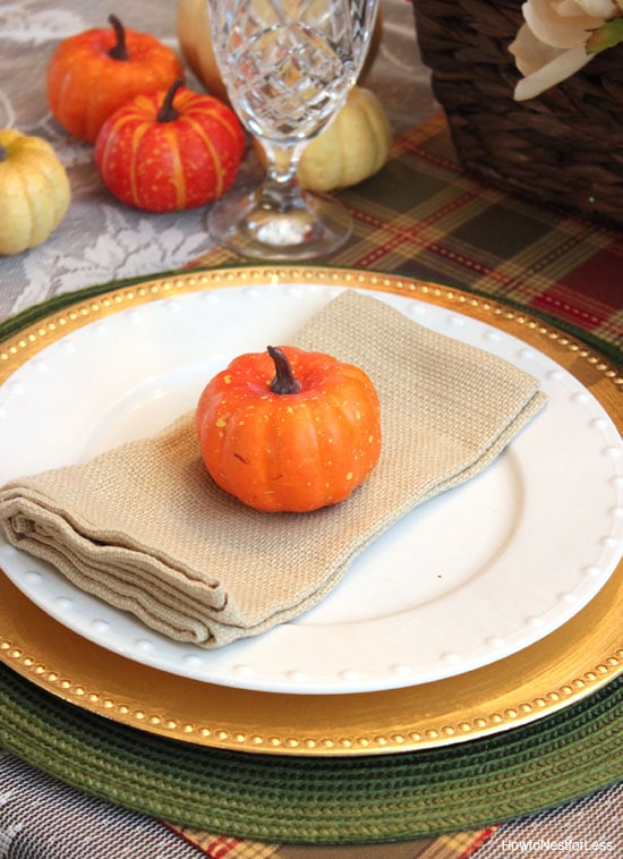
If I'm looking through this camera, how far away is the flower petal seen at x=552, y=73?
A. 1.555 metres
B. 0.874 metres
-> B.
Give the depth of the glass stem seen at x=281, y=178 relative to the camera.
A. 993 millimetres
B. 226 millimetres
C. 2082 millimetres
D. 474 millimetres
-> A.
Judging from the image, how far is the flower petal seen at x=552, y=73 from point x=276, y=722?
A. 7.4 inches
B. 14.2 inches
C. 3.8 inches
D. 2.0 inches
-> B.
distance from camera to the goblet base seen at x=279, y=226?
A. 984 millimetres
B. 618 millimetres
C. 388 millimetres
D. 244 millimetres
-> A.
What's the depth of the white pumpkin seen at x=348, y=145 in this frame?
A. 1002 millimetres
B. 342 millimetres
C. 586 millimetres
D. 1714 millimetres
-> A.
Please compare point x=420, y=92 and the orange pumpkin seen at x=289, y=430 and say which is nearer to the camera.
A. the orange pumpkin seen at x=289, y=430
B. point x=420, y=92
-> A.
